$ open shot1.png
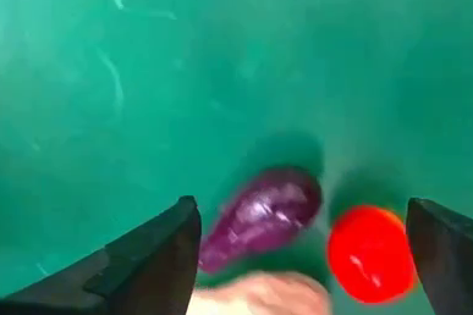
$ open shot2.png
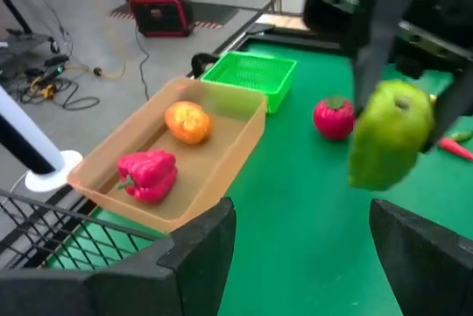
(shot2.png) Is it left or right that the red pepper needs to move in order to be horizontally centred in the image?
Right.
